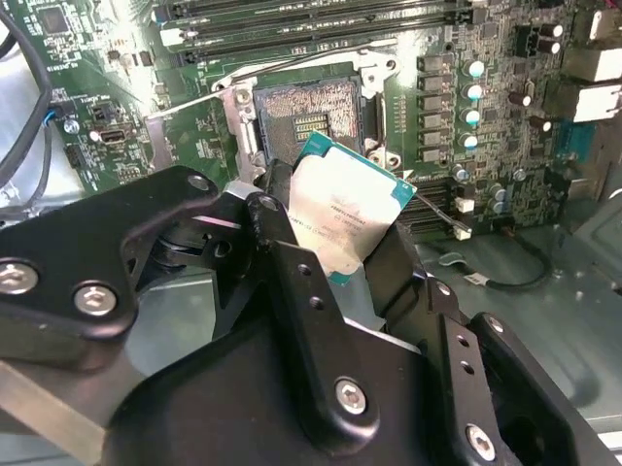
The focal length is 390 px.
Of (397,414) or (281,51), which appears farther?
(281,51)

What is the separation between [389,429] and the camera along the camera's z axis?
6.9 centimetres

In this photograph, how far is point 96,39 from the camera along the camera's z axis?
197mm

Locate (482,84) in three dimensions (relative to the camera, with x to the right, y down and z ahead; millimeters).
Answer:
(99, -84, 219)

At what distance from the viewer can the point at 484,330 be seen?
10.9 centimetres

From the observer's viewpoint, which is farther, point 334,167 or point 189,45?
point 189,45

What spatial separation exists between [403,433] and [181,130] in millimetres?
203

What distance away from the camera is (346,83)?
0.212 metres

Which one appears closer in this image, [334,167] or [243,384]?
[243,384]

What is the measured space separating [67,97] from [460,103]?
22.2 cm

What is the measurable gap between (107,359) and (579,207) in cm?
27.2

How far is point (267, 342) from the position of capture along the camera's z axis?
0.242 ft

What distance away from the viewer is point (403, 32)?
0.203 m

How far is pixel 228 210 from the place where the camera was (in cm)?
11.0

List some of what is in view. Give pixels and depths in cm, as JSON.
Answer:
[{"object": "cpu", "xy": [339, 213], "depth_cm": 14.4}, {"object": "open socket", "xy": [308, 114], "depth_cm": 22.0}]

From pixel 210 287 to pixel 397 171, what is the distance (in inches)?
5.76

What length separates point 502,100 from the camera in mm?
224

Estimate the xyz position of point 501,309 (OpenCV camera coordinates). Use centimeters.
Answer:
(10.7, 4.4, 21.3)
